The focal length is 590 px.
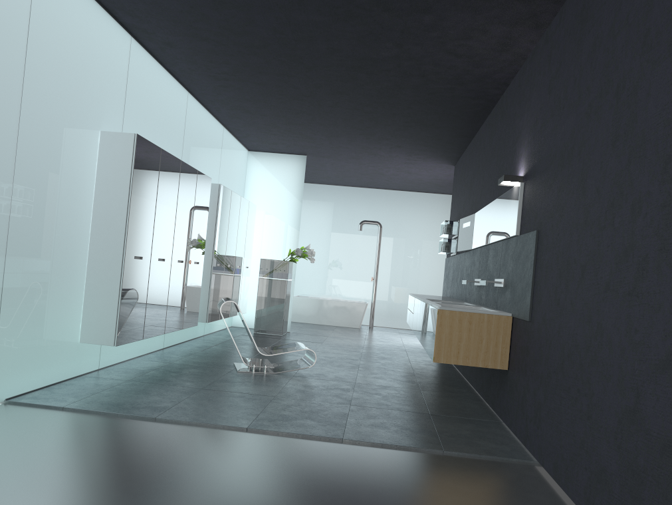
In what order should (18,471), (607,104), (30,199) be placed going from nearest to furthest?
(18,471) → (607,104) → (30,199)

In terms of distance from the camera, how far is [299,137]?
11.0m

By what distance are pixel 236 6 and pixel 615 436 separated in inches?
192

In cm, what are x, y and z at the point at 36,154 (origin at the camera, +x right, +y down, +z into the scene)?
(-258, -84, 508)

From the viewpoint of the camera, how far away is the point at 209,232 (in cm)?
937

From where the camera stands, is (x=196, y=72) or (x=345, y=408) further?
(x=196, y=72)

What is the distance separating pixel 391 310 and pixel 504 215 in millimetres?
9784

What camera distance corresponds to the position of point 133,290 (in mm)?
6379

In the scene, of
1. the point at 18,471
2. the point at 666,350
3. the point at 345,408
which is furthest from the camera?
the point at 345,408

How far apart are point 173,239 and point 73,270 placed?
1750 millimetres

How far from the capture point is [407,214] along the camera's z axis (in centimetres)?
1619

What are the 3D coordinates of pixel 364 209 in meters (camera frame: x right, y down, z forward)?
(0.79, -1.17, 16.28)

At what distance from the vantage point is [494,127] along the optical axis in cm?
793

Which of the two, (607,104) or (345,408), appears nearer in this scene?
(607,104)

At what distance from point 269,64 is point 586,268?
482 cm

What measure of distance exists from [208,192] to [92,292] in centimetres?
303

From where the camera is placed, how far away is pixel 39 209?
5196 mm

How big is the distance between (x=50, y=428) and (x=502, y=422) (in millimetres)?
4085

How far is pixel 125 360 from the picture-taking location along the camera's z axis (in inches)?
286

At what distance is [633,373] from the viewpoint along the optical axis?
9.98 ft

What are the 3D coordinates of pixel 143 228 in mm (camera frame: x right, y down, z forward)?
(-2122, -263, 6510)

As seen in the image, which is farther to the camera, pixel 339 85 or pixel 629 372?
pixel 339 85

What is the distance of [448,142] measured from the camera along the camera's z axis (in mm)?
10352
